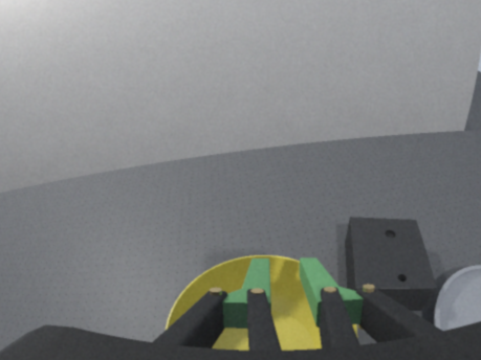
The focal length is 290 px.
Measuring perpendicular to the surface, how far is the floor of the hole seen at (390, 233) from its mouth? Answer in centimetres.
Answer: 0.4 cm.
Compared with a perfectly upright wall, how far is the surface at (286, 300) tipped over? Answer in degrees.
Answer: 42 deg.
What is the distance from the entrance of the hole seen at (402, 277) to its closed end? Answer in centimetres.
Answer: 0.7 cm.
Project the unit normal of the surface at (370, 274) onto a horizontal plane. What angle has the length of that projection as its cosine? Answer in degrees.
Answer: 90 deg.
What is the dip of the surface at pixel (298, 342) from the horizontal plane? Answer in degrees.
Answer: 0 deg.
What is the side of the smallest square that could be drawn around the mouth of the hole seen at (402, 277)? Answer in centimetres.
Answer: 0.8 cm.
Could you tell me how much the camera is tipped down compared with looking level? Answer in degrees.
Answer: 34 deg.
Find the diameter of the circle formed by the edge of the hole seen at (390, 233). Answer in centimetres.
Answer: 1.0 cm.
